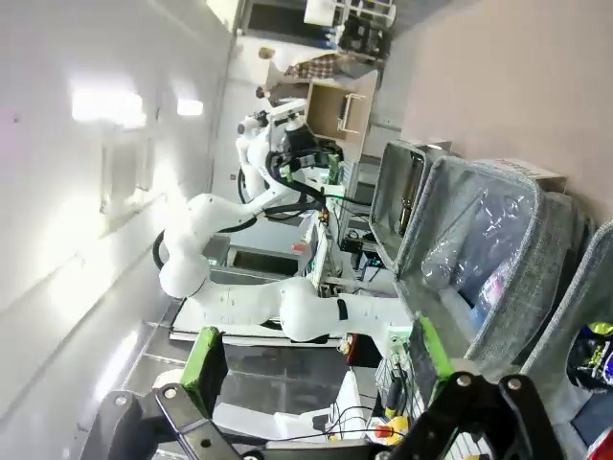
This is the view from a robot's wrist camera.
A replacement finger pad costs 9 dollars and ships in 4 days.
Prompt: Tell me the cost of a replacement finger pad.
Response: A replacement finger pad costs 9 dollars.

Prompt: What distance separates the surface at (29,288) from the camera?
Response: 1.61 m.

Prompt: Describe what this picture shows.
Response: A sideways view of a workspace shows a jointed robot arm, fabric bins holding packaged items, gripper fingers in the foreground, and people in the background.

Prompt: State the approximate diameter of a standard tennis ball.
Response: A standard tennis ball is about 6.7 centimetres in diameter.

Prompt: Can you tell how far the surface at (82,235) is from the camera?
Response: 2.20 m.

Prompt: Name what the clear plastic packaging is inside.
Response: a grey fabric bin

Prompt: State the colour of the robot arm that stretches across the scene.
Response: The robot arm is white.

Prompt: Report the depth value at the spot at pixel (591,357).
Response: 0.19 m.

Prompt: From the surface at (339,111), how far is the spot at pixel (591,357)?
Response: 2.40 m.

